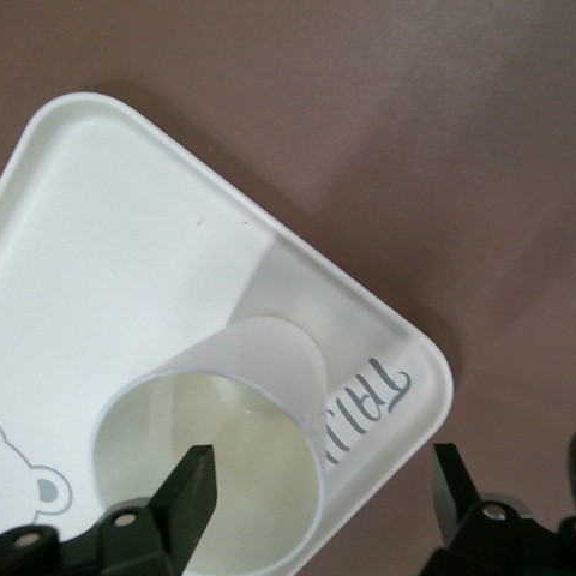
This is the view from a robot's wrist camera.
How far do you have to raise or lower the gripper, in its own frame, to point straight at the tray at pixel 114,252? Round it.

0.07 metres up

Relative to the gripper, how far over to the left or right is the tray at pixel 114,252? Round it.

0.10 metres to the left

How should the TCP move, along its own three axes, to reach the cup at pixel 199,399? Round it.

0.06 metres to the left, 0.01 metres up, 0.04 metres forward

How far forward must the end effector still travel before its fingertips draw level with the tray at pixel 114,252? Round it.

0.06 metres

